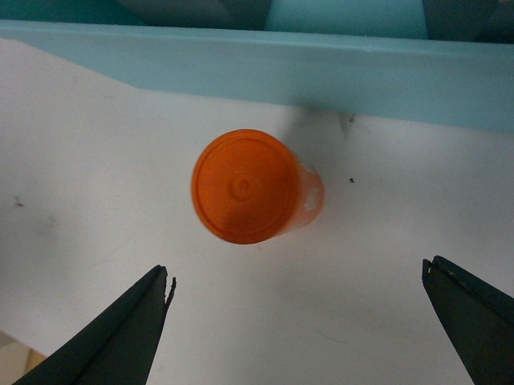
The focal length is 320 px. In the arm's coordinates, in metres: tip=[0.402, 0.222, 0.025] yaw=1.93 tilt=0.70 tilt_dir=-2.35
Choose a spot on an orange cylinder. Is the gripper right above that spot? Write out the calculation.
Orange cylinder: at (254, 192)
Going straight down, the gripper lands at: (325, 249)
Gap right in the image ≈ -0.018 m
Gap up in the image ≈ 0.026 m
Image right, in the arm's axes = (cos(yaw), sin(yaw)) = (cos(1.93), sin(1.93)) = (-0.352, 0.936)
Image up, in the arm's axes = (-sin(yaw), cos(yaw)) = (-0.936, -0.352)
Move = gap right × image right + gap up × image up = -0.018 × (-0.352, 0.936) + 0.026 × (-0.936, -0.352) = (-0.018, -0.026) m
New position = tip + move = (0.402, 0.222) + (-0.018, -0.026) = (0.384, 0.196) m
Length of the move = √((-0.018)² + (-0.026)²) = 0.032 m
Lined up (within 0.02 m)? 0.032 ≥ 0.02, so no
